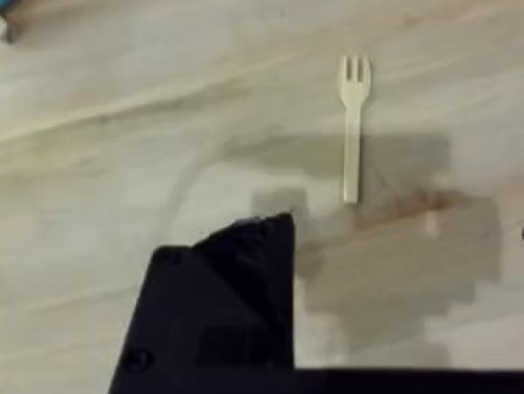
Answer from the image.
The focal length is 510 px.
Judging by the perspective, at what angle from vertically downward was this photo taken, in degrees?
6
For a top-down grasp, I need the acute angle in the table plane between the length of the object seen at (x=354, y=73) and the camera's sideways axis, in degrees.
90
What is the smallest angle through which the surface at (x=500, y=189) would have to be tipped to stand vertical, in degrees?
90
